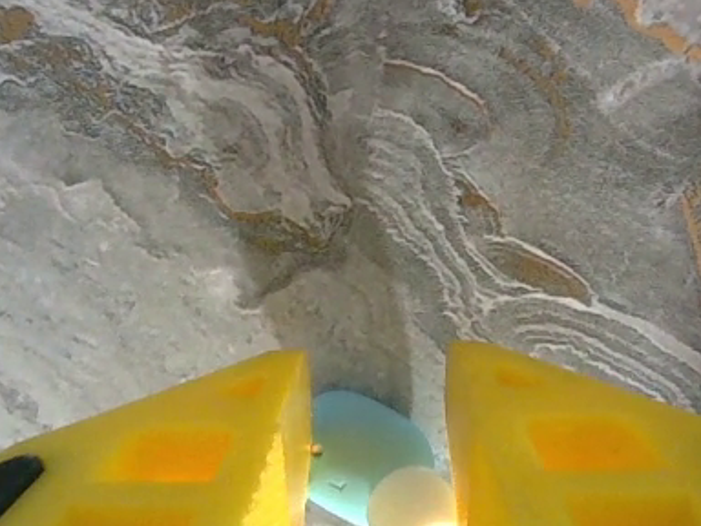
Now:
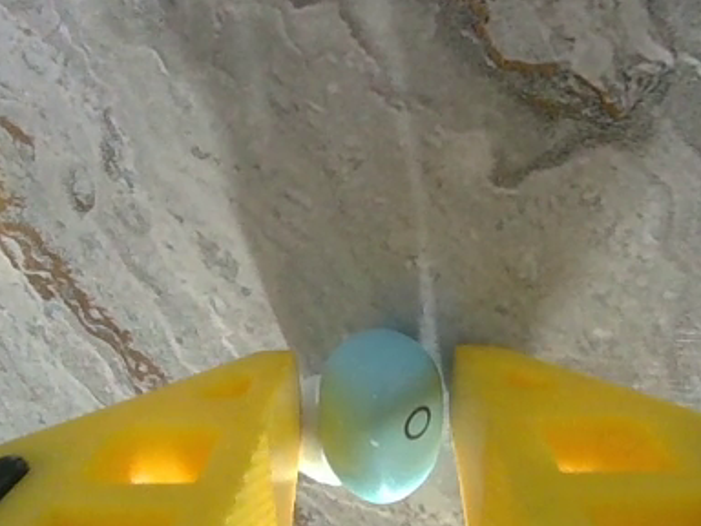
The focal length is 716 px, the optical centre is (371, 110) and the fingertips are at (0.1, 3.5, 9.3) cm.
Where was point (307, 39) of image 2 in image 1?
[79, 209]
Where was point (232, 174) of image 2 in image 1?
[25, 326]
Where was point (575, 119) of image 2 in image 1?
[291, 251]
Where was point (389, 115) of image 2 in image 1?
[152, 263]
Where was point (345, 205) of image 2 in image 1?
[126, 340]
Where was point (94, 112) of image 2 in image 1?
out of view
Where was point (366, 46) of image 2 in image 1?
[127, 211]
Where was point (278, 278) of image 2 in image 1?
[75, 411]
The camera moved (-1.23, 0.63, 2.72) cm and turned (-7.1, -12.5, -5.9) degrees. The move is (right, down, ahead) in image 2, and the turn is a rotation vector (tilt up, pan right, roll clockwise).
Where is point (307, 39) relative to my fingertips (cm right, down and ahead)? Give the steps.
Match in image 1: (79, 209)
Lens distortion: small
With the camera's turn undone = (79, 209) rotated by (7.1, 12.5, 5.9) degrees = (247, 96)
Shift in x = 247 - 307 = -60 px
Pixels from centre = 247 - 371 = -124 px
Depth = (focal length * move right - pixels from centre * move ahead) / shift = (716 * (-1.23) - (-124) * 2.72) / (-60) = (-880.68 - (-337.28)) / (-60) = -543.4 / (-60) = 9.1 cm
Right of the camera = (x - centre x) * depth / focal length = (307 - 371) * 9.1 / 716 = -0.8 cm
Down from the camera = (y - centre y) * depth / focal length = (39 - 110) * 9.1 / 716 = -0.9 cm
From the fingertips = (right, down, depth) - fingertips = (-0.8, -0.9, 9.1) - (0.1, 3.5, 9.3) = (-0.9, -4.4, -0.2) cm
Between the fingers? no
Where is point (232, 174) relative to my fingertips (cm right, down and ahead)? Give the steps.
Match in image 1: (25, 326)
Lens distortion: small, but the shift is too small to rely on once the turn is undone
Depth by eye: about 9.5 cm
Right of the camera = (x - centre x) * depth / focal length = (232 - 371) * 9.5 / 716 = -1.8 cm
Down from the camera = (y - centre y) * depth / focal length = (174 - 110) * 9.5 / 716 = 0.8 cm
From the fingertips = (right, down, depth) - fingertips = (-1.8, 0.8, 9.5) - (0.1, 3.5, 9.3) = (-1.9, -2.7, 0.2) cm
Between the fingers? no
